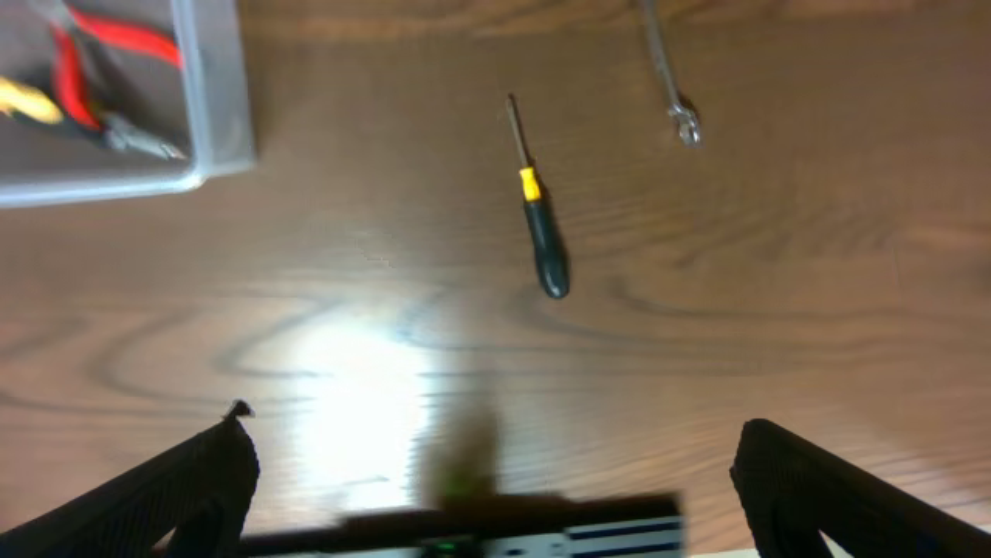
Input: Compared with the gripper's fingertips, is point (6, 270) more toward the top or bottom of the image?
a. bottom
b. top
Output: b.
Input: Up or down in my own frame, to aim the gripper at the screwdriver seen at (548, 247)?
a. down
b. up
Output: a.
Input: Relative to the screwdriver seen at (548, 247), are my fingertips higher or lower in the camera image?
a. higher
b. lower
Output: b.
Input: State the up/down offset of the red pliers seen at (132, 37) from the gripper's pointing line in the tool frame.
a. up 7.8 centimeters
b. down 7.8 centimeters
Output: a.
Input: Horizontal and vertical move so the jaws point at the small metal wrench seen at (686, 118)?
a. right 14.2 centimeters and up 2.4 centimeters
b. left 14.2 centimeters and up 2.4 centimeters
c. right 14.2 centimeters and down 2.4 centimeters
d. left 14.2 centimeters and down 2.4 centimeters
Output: a.
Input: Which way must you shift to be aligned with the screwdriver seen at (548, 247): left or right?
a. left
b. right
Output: b.
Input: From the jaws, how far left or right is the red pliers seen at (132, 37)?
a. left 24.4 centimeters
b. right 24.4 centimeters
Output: a.
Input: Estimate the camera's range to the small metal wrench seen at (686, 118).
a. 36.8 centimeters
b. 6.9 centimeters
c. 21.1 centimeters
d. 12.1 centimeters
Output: a.
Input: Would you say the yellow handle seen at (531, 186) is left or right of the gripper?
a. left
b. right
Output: b.
